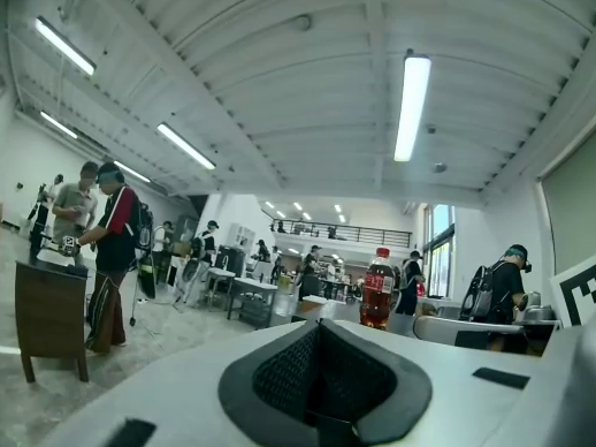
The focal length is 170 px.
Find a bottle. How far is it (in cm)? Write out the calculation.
Location: (376, 289)
Edge pixels: (364, 286), (393, 290)
Size in pixels = sqrt((393 - 364)**2 + (290 - 286)**2) = 29 px
Physical size ~ 5.9 cm
Distance = focal length * physical size / size in pixels = 170 * 5.9 / 29 = 34.6 cm
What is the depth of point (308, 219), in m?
5.37
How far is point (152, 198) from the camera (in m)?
3.90
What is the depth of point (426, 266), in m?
5.28
